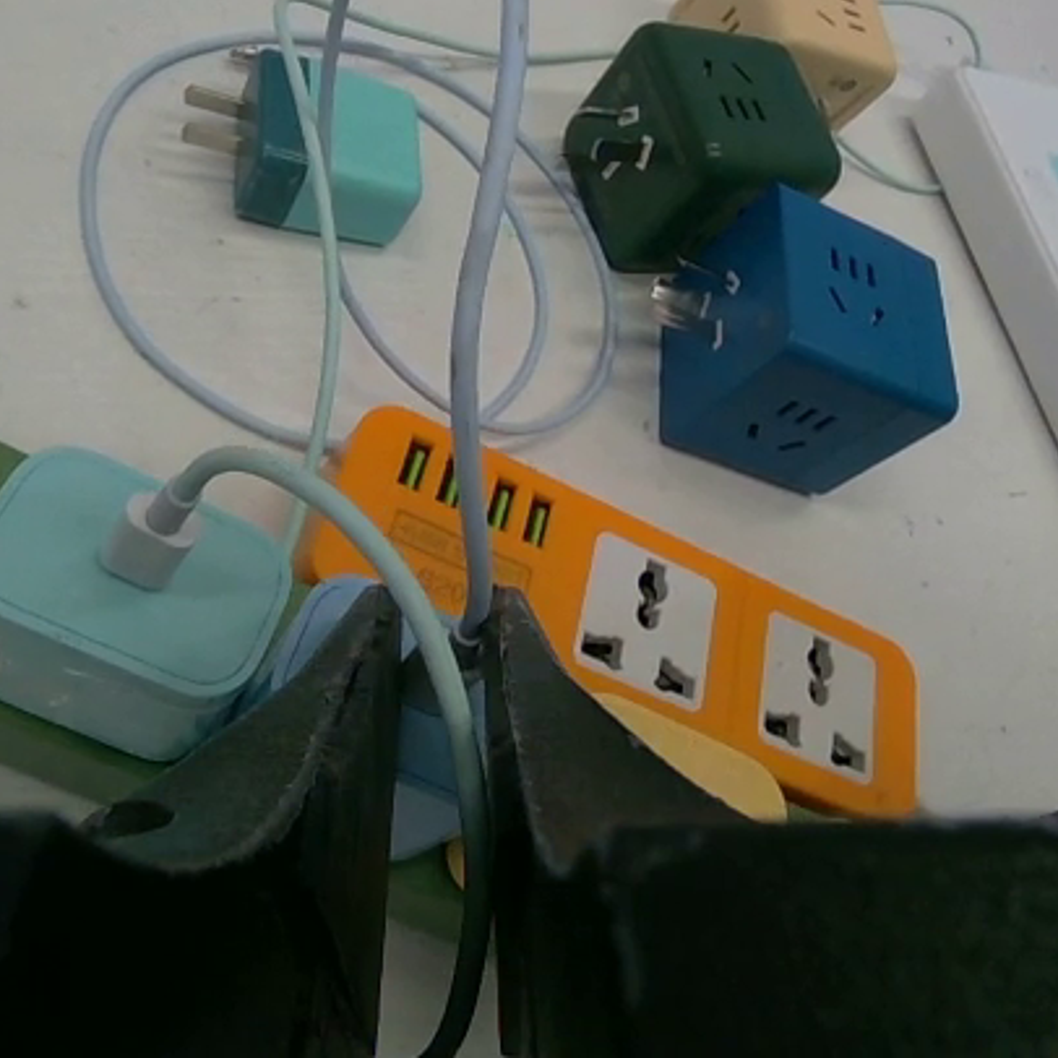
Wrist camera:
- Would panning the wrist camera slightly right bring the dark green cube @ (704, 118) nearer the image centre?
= yes
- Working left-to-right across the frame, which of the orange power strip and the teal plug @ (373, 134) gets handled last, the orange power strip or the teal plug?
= the orange power strip
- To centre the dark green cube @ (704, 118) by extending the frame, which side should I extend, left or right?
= right
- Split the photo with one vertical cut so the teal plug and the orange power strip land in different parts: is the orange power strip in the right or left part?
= right
